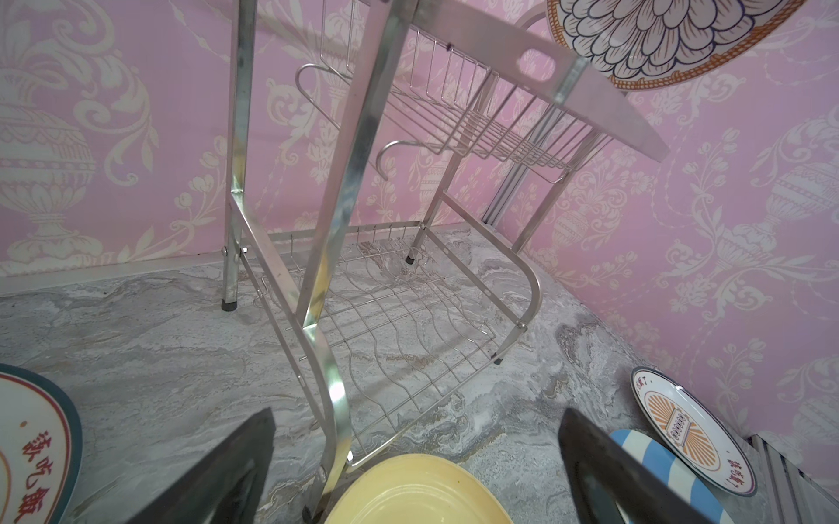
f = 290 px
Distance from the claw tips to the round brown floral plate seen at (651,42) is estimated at thirty-seven centimetres.
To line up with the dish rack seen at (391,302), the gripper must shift left.
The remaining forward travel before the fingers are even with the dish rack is thirty-three centimetres.
